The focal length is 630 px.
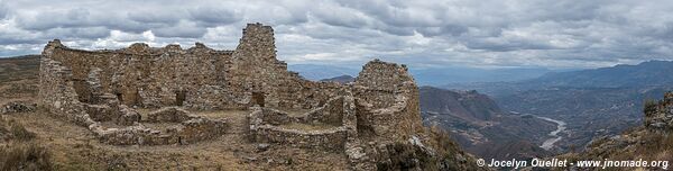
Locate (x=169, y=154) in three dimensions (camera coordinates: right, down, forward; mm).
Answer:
(-5536, 2293, 20953)

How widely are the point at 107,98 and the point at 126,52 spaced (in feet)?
14.6

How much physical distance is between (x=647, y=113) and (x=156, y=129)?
60.9 feet

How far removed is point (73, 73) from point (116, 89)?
7.09 feet

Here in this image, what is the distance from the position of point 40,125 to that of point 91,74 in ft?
21.4

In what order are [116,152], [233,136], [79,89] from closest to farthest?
1. [116,152]
2. [233,136]
3. [79,89]

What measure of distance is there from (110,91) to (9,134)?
35.6 ft

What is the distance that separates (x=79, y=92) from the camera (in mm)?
29359

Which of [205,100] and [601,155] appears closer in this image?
[601,155]

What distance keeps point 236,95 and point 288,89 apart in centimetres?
276

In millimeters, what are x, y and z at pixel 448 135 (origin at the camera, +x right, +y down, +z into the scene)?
(5997, 2682, 33875)

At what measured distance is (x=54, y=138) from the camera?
2178 cm

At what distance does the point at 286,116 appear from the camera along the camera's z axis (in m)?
27.7

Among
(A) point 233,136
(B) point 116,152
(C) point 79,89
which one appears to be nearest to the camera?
(B) point 116,152

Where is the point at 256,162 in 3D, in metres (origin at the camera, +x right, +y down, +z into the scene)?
(-2.76, 2.64, 21.67)

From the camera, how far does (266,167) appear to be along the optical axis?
21266 mm

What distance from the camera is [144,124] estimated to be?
26.1 meters

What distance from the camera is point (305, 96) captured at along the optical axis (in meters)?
32.8

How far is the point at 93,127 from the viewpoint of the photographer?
77.9 ft

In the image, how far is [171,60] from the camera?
108 ft

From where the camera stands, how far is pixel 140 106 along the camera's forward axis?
106 ft

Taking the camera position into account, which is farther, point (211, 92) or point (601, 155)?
point (211, 92)

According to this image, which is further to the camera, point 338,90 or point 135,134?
point 338,90
